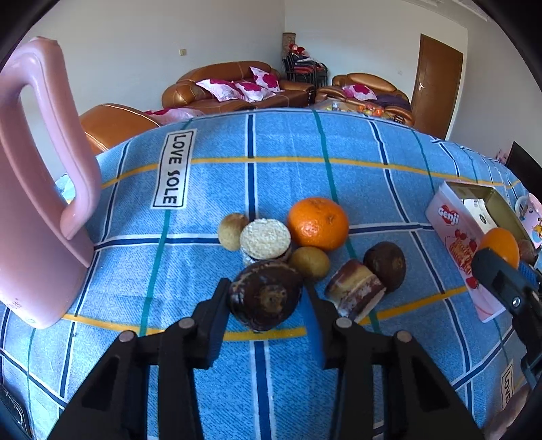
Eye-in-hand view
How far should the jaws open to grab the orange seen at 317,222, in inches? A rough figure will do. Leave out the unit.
2
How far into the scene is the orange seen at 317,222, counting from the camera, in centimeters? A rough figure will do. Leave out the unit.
14
